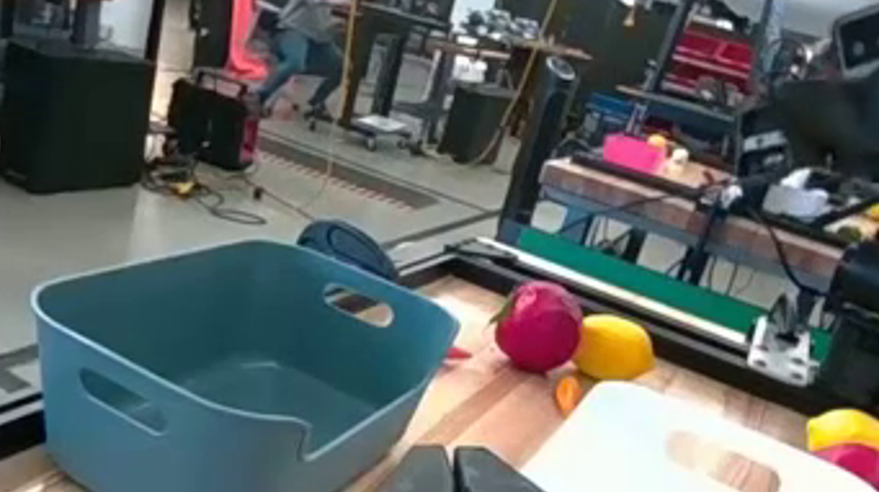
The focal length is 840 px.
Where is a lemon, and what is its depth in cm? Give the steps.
Position in the image: (614, 351)
Endpoints: (578, 347), (650, 347)
Apparent size = 650 - 578 = 72 px
True size ≈ 5.6 cm
Depth = focal length * true size / apparent size = 840 * 5.6 / 72 = 65.3 cm
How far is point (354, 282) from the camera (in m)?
0.499
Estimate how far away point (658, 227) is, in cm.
180.9
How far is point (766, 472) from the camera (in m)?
0.423
